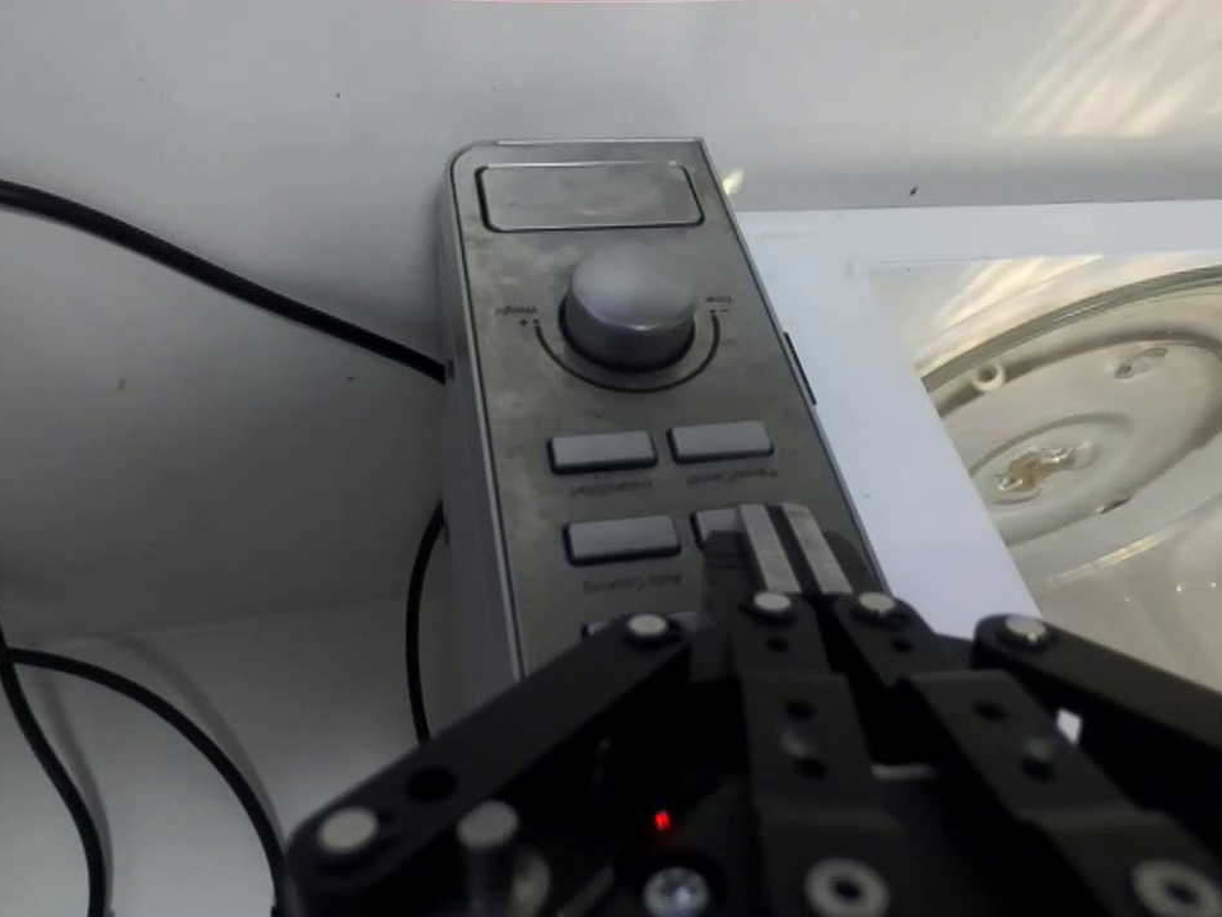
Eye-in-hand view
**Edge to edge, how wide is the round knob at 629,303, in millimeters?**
My estimate is 30 millimeters.

